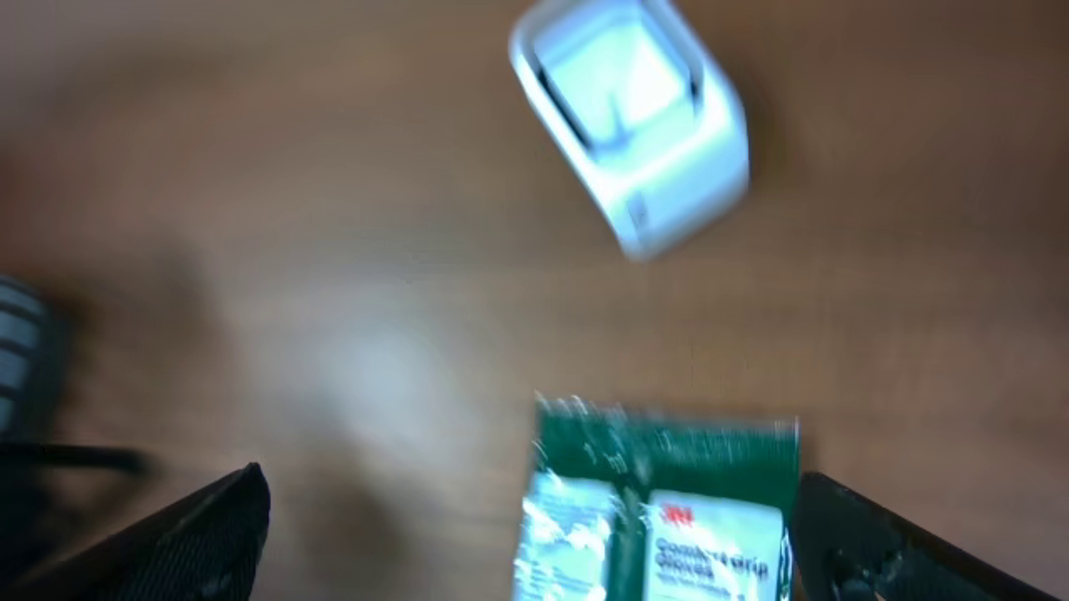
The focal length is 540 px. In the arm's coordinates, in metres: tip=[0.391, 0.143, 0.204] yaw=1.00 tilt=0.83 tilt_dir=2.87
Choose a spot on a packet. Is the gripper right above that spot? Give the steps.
Packet: at (658, 501)
Where the gripper would land: (653, 498)
Offset right in the image: about 0.002 m
Offset up in the image: about -0.002 m
Image right, in the arm's axes = (cos(yaw), sin(yaw)) = (cos(1.00), sin(1.00)) = (0.540, 0.841)
Image up, in the arm's axes = (-sin(yaw), cos(yaw)) = (-0.841, 0.540)
Move = offset right * image right + offset up * image up = 0.002 * (0.540, 0.841) + (-0.002) * (-0.841, 0.540) = (0.003, 0.001) m
New position = tip + move = (0.391, 0.143) + (0.003, 0.001) = (0.394, 0.144) m
Length of the move = sqrt(0.003^2 + 0.001^2) = 0.003 m
Lined up (within 0.02 m)? 0.003 < 0.02, so yes
